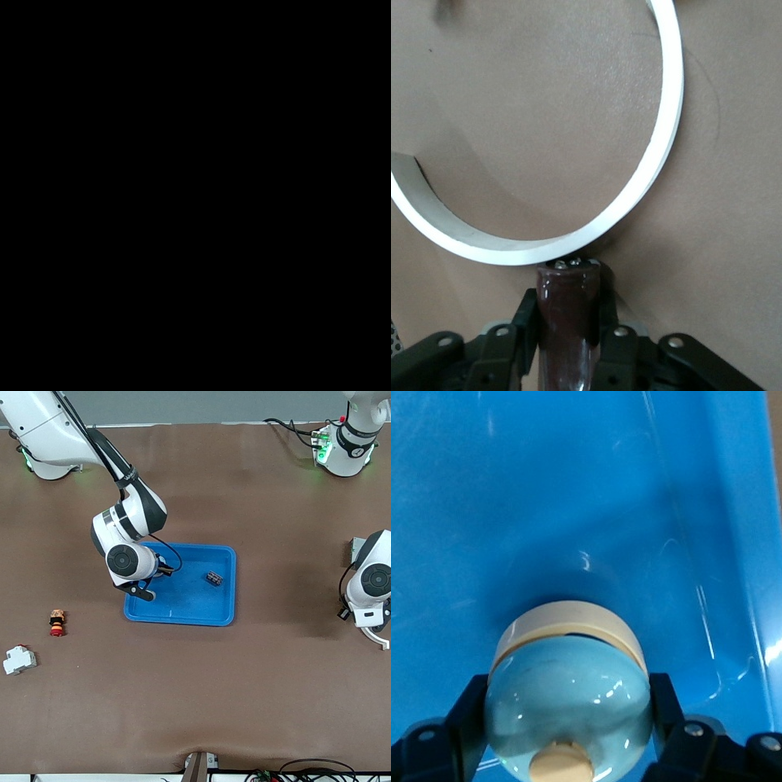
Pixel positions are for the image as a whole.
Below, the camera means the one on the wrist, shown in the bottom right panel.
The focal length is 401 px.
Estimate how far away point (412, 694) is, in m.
0.173
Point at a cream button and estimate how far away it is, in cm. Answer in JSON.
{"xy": [562, 769], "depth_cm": 11.4}
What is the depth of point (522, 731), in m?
0.119
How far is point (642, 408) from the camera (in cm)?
12.2
